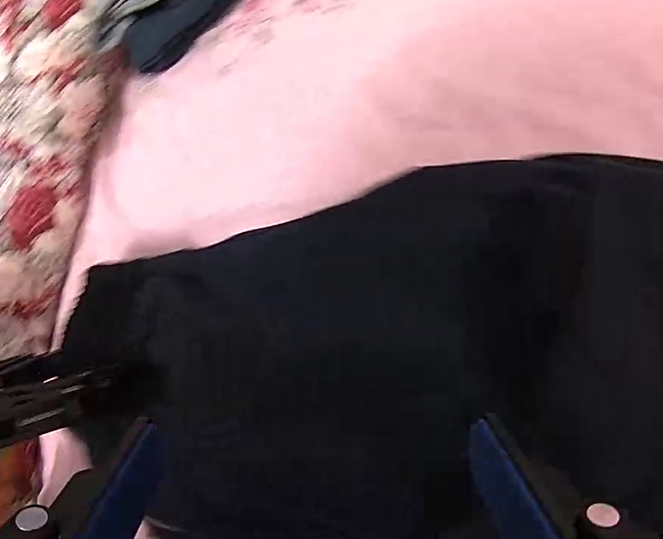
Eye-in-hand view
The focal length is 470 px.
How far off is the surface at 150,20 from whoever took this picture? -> Roughly 40.7 cm
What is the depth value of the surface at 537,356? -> Roughly 15.8 cm
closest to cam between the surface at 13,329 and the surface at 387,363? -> The surface at 387,363
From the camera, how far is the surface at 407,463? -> Roughly 17.4 cm
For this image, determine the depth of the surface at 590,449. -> Roughly 13.5 cm
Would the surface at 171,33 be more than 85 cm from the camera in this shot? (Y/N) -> N
